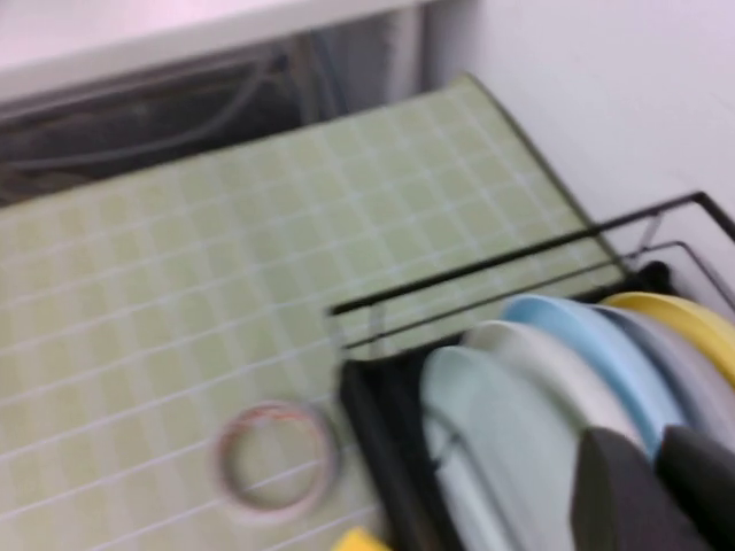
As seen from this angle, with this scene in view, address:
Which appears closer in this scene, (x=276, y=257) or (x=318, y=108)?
(x=276, y=257)

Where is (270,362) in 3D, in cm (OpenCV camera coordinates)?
(-8.0, 6.0, 58.7)

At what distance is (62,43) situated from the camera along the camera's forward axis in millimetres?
669

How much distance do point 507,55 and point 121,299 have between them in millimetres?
450

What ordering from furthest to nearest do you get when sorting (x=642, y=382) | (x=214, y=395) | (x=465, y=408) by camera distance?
(x=214, y=395)
(x=465, y=408)
(x=642, y=382)

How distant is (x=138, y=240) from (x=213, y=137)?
3.471ft

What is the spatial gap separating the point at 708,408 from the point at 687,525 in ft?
0.937

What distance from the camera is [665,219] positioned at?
21.25 inches

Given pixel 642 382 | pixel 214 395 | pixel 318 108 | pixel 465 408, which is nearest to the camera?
pixel 642 382

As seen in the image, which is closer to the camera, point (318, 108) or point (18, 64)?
point (18, 64)

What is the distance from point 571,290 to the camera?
2.004 feet

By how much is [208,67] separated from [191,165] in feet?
3.636

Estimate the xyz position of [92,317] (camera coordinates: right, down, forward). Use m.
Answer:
(-0.239, 0.023, 0.615)

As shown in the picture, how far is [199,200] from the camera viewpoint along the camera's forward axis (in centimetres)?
68.6

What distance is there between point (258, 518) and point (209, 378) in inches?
5.00

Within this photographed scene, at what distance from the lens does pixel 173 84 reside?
5.794ft

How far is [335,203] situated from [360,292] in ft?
0.349

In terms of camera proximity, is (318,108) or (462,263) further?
(318,108)

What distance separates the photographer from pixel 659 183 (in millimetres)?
538

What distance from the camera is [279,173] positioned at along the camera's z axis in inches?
27.72

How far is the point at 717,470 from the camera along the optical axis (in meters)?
0.099

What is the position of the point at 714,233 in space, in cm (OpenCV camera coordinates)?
(24.7, -4.0, 49.6)

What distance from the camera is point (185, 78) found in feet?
5.831
